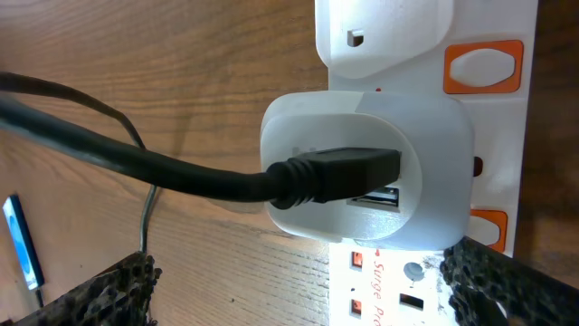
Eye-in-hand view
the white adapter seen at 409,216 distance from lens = 0.08 m.
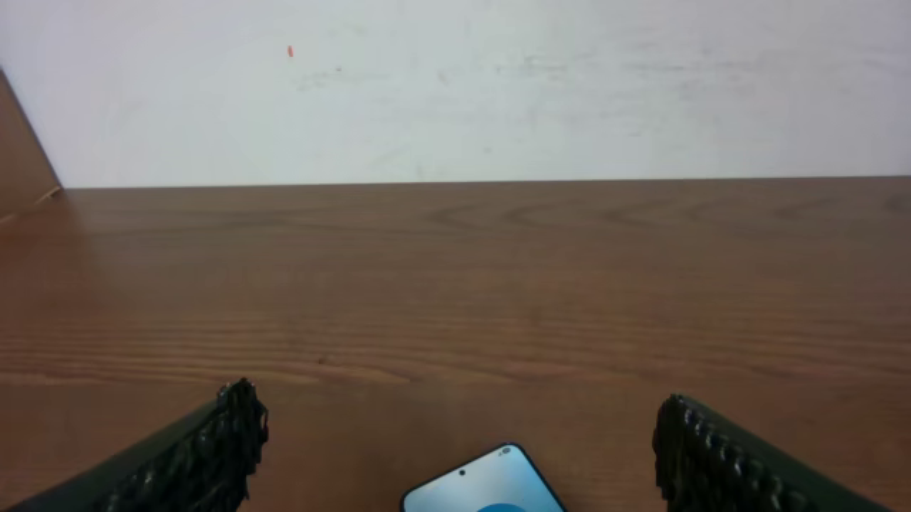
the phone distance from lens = 0.25 m.
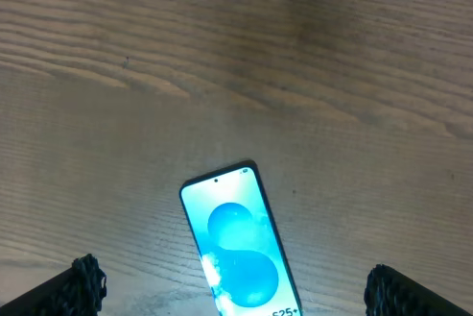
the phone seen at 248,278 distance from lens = 0.29 m.
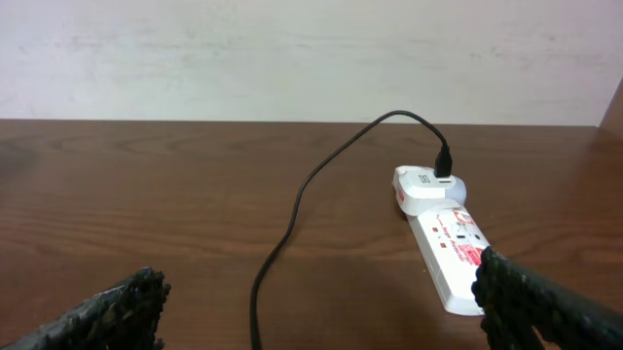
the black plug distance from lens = 0.34 m.
